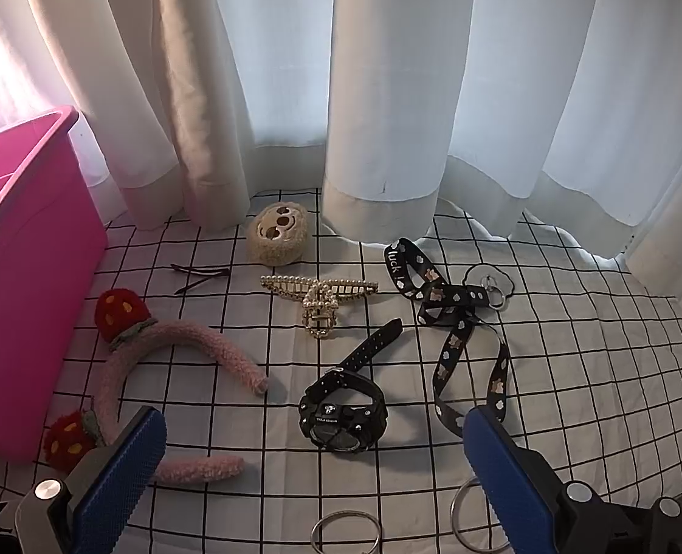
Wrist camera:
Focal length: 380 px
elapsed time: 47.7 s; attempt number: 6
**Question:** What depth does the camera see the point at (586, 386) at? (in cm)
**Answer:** 32

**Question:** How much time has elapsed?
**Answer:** 47.7 s

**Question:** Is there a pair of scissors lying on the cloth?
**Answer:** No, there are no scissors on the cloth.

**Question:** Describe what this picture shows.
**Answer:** Between two blue gripper fingers, a fluffy pink headband, a pearl hair claw, a black strap, a patterned lanyard and other small accessories lie on a white cloth with a black grid, in front of pale curtains and beside a pink bin.

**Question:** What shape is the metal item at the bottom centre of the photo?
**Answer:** It is a round ring.

